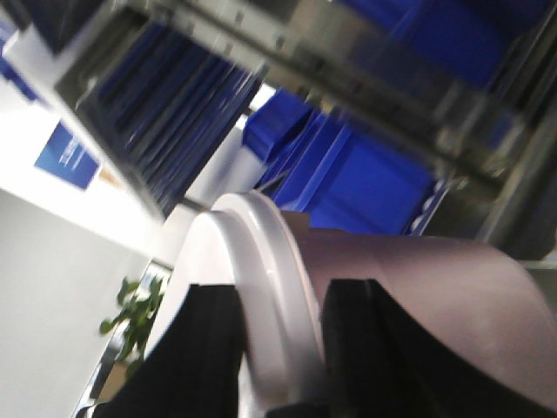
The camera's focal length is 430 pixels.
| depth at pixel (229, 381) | 3.1 inches |
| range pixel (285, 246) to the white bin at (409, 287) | 2.0 inches |
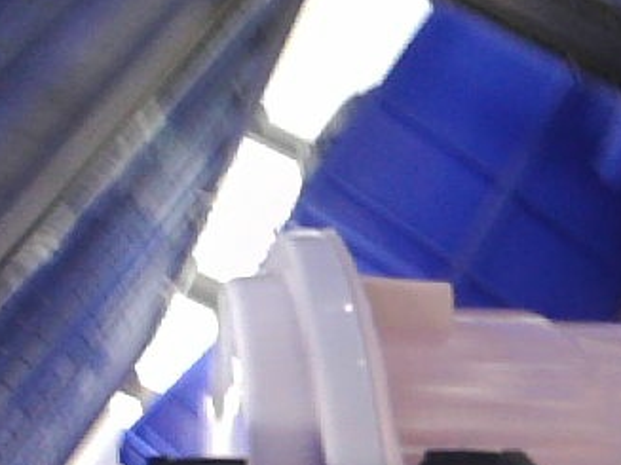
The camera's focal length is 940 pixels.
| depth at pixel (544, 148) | 31.2 inches |
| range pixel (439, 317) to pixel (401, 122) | 25.5 inches |
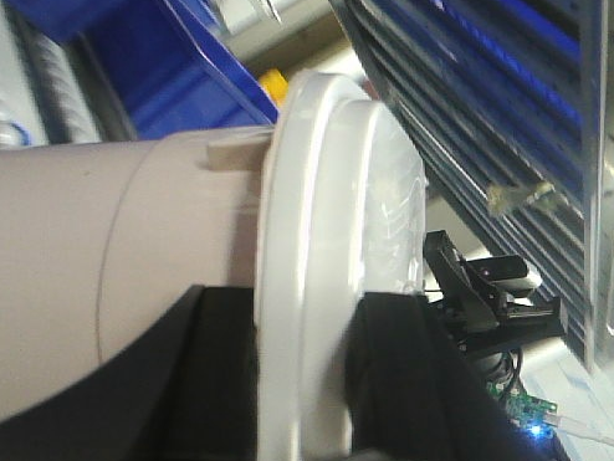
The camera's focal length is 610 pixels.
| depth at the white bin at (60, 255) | 5.5 inches |
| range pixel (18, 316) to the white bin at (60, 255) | 0.6 inches |
